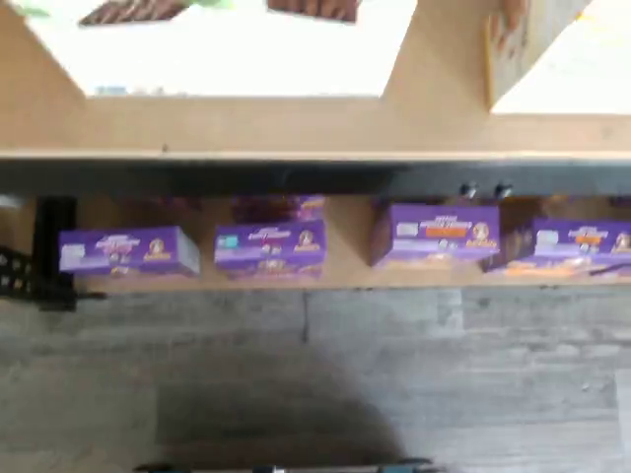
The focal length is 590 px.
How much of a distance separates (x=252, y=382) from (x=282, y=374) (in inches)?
1.94

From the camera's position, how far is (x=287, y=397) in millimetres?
965

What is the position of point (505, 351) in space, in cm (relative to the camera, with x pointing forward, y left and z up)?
(99.2, -30.2, -17.3)

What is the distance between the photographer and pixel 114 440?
3.094 feet

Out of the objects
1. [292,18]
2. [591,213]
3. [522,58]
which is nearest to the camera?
[292,18]

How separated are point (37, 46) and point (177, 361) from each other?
2.445 feet

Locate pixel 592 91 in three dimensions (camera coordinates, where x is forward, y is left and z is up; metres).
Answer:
(0.268, -0.120, 0.070)

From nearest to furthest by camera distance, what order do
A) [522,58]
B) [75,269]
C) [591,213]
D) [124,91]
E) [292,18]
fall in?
1. [292,18]
2. [522,58]
3. [124,91]
4. [75,269]
5. [591,213]

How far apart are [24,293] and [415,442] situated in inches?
24.61

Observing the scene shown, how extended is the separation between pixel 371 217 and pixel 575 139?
2.143ft

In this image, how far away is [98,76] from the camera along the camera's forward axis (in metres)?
0.26

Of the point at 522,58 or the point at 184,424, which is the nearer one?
the point at 522,58

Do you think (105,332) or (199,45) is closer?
(199,45)

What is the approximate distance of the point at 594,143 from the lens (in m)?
0.29

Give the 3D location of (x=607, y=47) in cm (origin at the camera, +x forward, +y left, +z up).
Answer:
(22.7, -10.8, 7.6)

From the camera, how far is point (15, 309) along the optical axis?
967 mm

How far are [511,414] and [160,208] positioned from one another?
25.82 inches

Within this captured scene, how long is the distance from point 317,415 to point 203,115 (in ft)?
2.48

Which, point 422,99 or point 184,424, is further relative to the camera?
point 184,424

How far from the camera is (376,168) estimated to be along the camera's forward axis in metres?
0.31

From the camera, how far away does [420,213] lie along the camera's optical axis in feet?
2.42

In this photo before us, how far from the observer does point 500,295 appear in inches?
39.59

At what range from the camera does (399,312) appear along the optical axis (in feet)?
3.26
